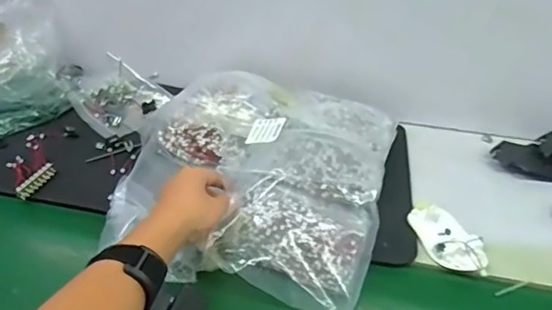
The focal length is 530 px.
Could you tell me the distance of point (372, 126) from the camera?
70.1 cm

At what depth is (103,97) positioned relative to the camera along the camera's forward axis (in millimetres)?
796

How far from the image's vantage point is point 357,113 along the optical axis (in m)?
0.711

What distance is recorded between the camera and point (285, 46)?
0.955m

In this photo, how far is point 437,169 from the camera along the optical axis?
0.735 meters

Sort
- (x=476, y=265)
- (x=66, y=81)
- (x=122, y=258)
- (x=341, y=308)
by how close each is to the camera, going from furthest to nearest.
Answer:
1. (x=66, y=81)
2. (x=476, y=265)
3. (x=341, y=308)
4. (x=122, y=258)

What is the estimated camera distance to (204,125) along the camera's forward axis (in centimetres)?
67.1

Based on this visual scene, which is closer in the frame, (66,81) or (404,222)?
(404,222)

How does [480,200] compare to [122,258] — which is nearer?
[122,258]

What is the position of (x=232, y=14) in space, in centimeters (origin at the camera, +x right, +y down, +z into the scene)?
(-7.7, -24.5, 91.0)

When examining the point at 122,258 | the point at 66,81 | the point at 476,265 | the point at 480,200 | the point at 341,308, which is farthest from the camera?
the point at 66,81

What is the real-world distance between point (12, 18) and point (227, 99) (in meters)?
0.358

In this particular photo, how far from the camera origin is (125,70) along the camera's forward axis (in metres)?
0.839

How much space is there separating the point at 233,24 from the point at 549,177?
532mm

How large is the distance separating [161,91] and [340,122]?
0.304 meters

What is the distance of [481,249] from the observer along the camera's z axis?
59.1 cm

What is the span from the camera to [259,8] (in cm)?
92.1

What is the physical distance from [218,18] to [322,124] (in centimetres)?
35.3

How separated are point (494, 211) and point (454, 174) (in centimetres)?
7.6

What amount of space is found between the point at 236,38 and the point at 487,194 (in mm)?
478

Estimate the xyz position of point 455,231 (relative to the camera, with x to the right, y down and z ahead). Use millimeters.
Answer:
(200, 86, 617)

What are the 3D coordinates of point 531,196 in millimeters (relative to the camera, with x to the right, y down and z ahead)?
(314, 51, 689)

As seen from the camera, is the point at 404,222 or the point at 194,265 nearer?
the point at 194,265
